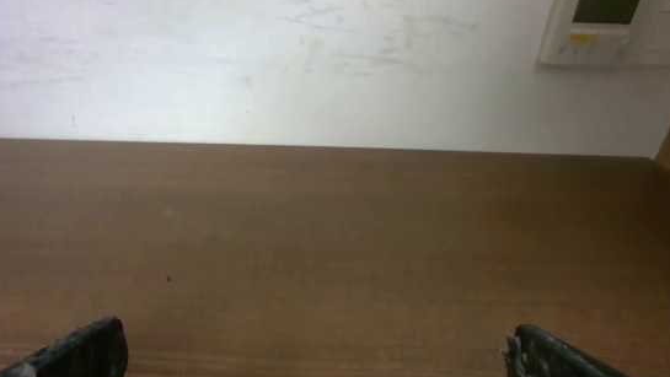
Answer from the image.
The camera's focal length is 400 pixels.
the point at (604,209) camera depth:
507 mm
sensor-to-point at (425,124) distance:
624 mm
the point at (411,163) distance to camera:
594 mm
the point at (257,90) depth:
584 mm
